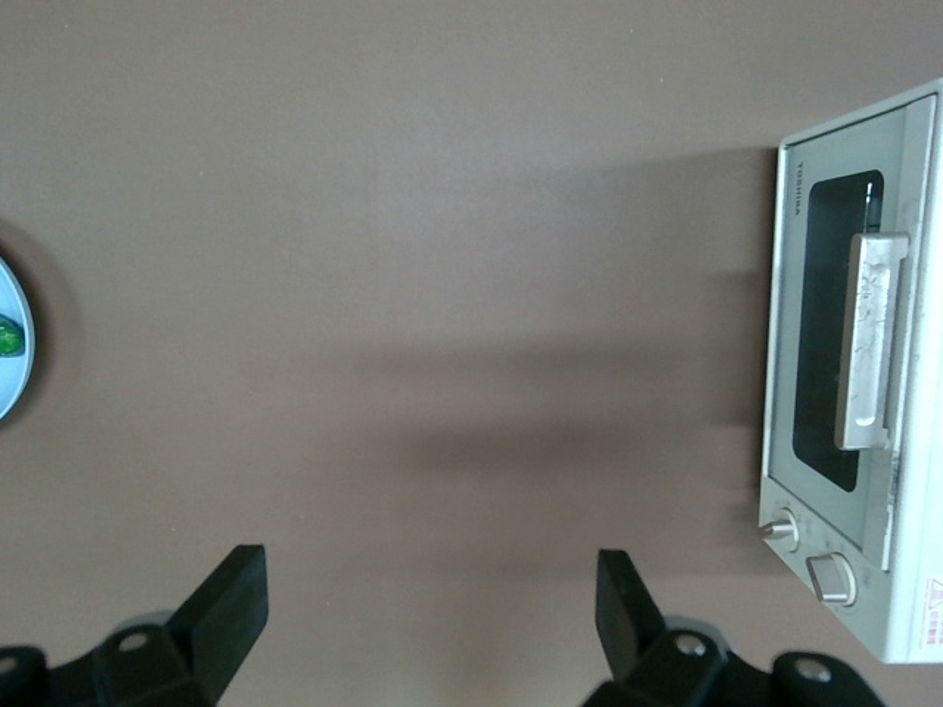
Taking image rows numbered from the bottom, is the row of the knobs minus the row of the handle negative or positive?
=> Negative
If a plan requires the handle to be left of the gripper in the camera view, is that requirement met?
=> No
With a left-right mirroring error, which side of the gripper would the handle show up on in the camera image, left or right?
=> Left
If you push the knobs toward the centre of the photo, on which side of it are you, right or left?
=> Right
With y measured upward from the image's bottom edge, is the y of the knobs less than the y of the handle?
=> Yes
